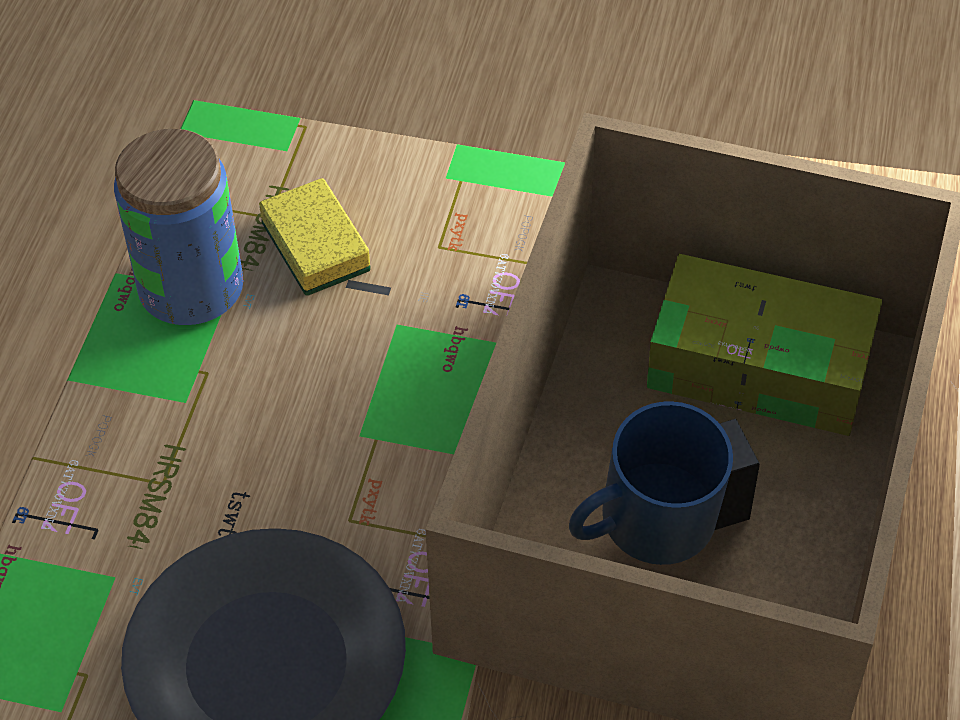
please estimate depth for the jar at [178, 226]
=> 155 centimeters
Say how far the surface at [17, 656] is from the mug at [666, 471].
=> 49 centimeters
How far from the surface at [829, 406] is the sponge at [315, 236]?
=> 45 centimeters
